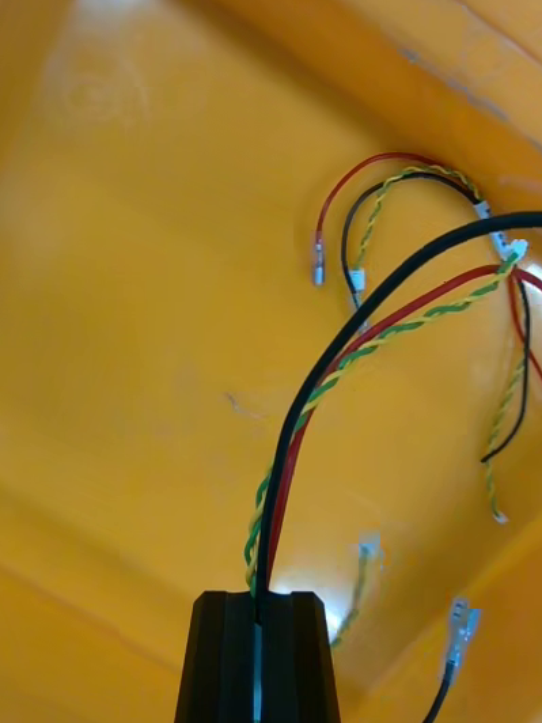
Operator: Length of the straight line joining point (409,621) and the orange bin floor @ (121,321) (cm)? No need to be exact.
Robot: about 20 cm
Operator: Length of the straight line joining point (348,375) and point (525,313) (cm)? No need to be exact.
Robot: about 7 cm
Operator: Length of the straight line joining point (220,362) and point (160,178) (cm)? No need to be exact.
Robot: about 8 cm
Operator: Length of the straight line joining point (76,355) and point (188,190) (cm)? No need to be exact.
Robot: about 9 cm
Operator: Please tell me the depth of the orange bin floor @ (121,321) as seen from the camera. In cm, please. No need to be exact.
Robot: about 22 cm
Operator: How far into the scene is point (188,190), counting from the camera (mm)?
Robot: about 209 mm
